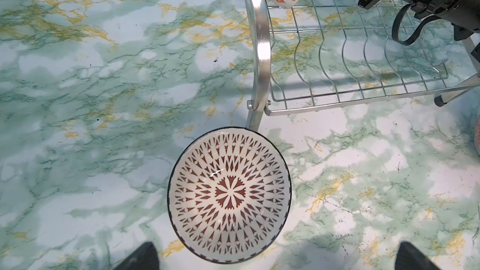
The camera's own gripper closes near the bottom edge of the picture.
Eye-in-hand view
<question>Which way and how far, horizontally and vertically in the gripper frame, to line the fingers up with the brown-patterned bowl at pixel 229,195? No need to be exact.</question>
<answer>left: 0.05m, then down: 0.11m</answer>
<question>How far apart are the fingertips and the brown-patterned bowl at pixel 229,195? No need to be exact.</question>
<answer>approximately 0.19m</answer>
